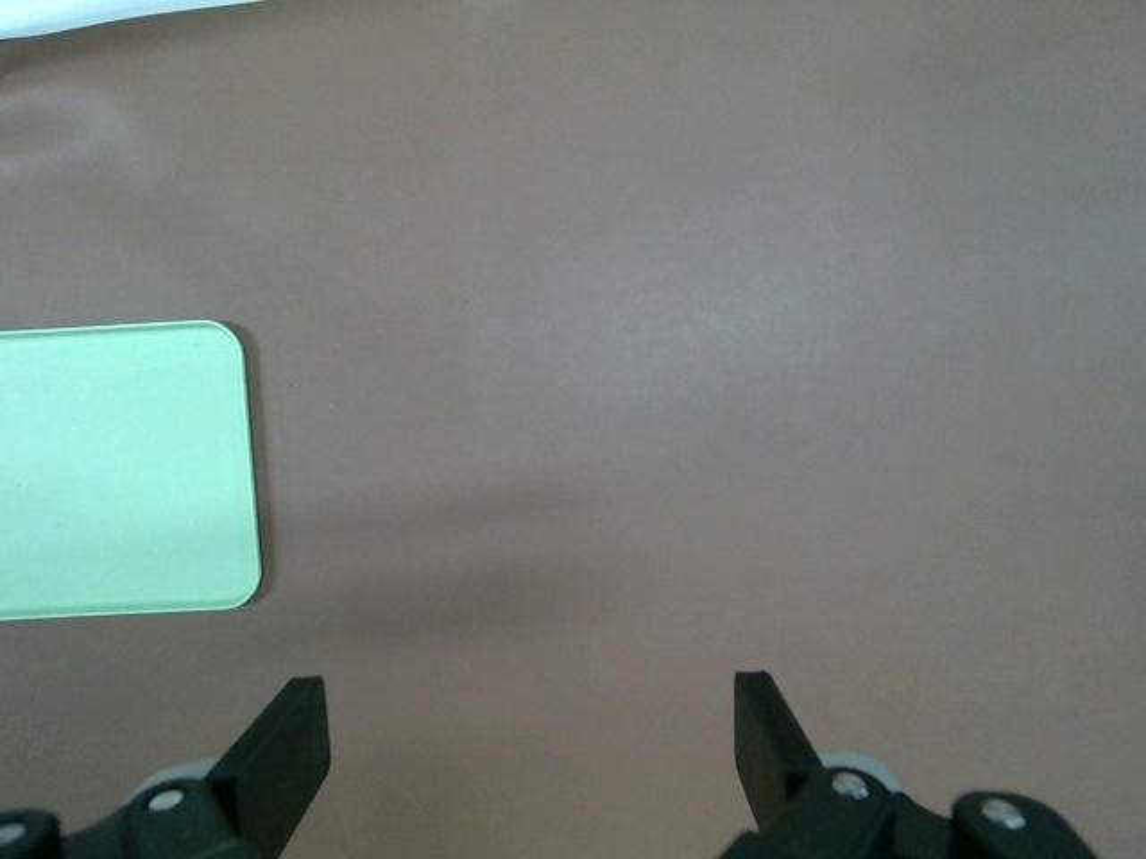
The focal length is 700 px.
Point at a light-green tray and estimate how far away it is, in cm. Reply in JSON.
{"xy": [129, 518], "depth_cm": 63.8}
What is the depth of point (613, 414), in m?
0.628
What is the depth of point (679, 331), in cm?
62.2
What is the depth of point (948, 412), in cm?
62.0
